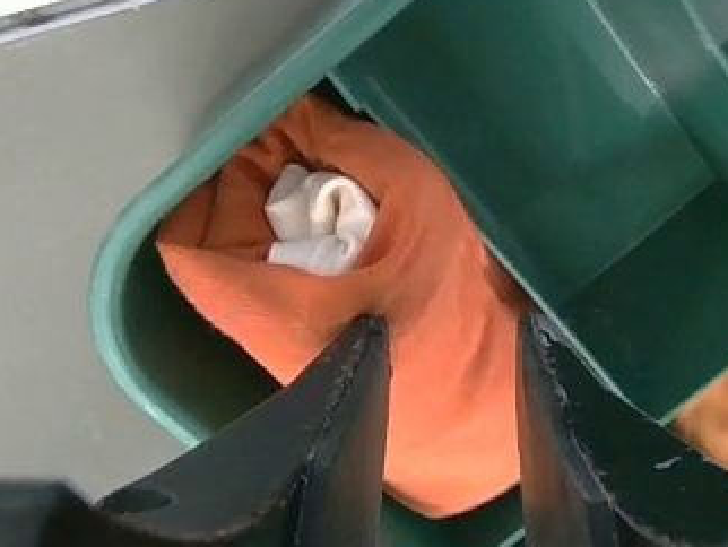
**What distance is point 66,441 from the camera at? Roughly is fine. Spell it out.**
two hundred sixty-five millimetres

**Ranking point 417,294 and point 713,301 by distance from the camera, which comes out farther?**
point 713,301

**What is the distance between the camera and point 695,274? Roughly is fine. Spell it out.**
two hundred twenty-five millimetres

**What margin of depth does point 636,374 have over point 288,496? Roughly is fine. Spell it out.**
one hundred thirty-nine millimetres

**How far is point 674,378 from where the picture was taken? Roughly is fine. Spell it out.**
two hundred six millimetres

